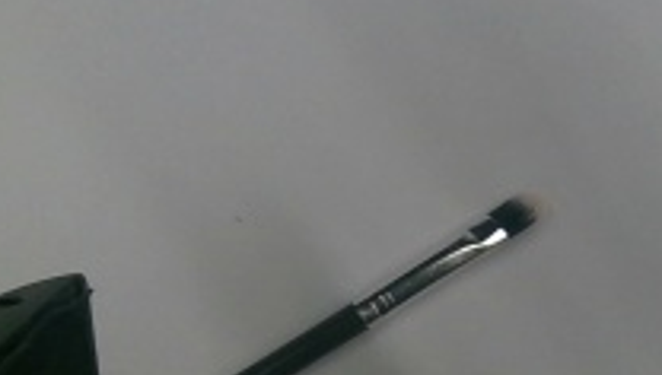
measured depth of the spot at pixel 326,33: 18.1 cm
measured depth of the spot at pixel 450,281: 17.0 cm
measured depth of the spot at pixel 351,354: 16.6 cm
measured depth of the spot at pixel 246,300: 16.8 cm
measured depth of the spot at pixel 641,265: 17.2 cm
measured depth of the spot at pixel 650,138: 17.8 cm
